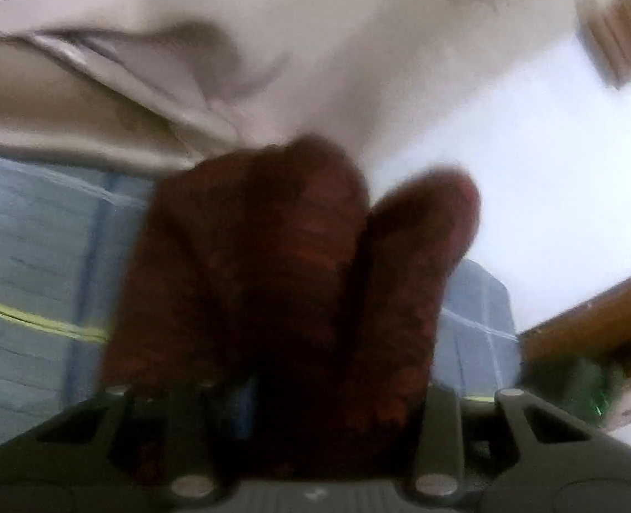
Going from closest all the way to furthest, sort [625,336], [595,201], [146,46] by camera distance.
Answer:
[146,46] → [595,201] → [625,336]

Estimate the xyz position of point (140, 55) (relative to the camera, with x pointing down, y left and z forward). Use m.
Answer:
(-0.170, 0.147, 0.300)

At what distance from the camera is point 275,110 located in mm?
362

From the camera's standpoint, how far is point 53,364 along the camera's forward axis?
8.09 inches

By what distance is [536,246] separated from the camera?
0.581m

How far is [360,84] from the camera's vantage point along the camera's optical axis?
1.095ft

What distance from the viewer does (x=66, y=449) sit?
0.062 m

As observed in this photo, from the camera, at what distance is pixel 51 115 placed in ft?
0.867

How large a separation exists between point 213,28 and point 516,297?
681mm

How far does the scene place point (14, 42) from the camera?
0.788ft

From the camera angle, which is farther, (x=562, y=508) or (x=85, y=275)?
(x=85, y=275)

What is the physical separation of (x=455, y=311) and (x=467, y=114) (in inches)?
10.19

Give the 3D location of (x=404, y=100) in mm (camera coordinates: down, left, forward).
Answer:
(-129, -74, 322)

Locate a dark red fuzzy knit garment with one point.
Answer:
(286, 284)

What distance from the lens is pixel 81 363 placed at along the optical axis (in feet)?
0.716

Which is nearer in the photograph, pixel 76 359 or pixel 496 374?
pixel 76 359

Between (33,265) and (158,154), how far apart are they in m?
0.142

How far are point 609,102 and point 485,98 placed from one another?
0.536ft
